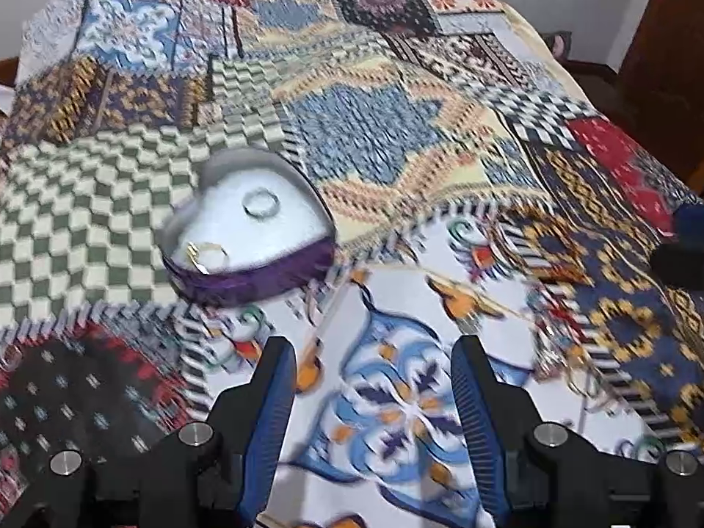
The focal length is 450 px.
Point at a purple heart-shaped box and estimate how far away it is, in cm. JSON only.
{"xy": [306, 264], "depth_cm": 24.8}
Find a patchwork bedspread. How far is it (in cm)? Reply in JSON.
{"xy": [490, 208], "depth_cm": 27.3}
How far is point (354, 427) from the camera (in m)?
0.18
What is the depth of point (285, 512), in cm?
15.4
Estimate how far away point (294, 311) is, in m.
0.25
